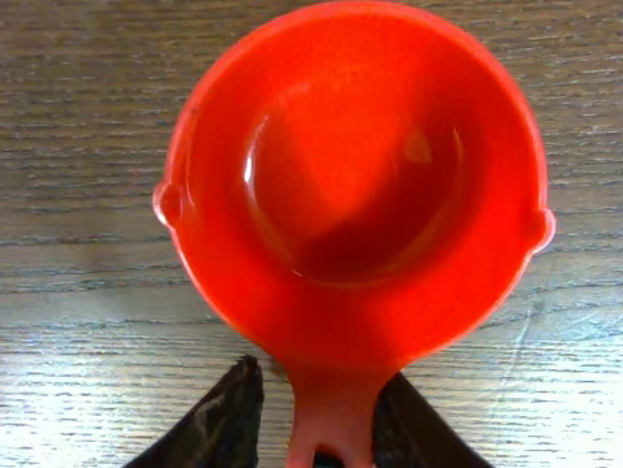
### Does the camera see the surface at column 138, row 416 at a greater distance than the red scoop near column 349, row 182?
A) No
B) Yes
B

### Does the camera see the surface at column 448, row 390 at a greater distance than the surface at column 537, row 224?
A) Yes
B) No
A

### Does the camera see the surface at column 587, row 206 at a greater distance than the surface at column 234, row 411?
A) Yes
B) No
A

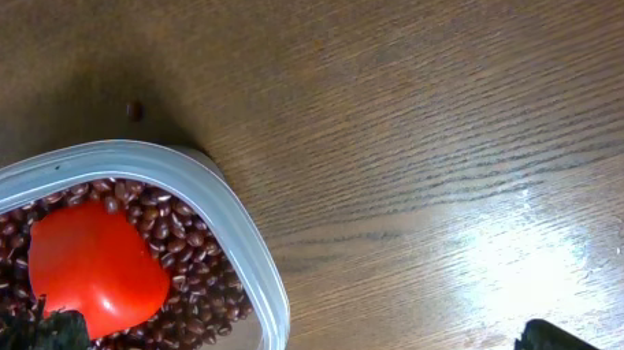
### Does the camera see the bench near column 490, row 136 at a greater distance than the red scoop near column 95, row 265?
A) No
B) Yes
B

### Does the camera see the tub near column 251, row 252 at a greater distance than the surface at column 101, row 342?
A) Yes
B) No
B

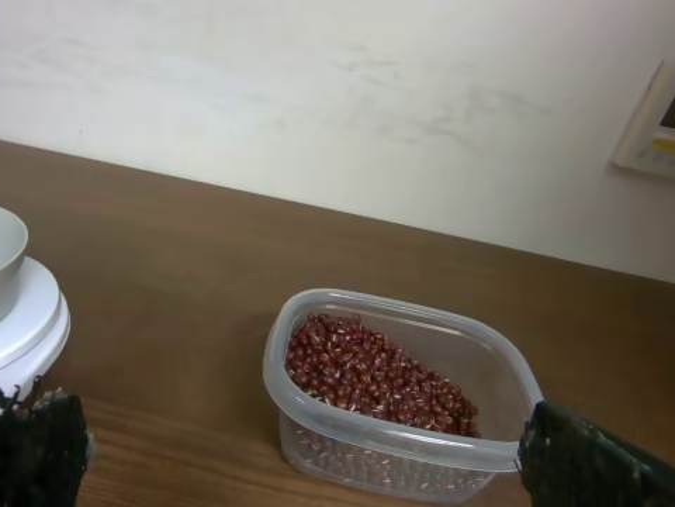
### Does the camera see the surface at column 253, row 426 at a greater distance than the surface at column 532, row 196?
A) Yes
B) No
B

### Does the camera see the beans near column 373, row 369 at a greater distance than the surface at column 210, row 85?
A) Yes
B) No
B

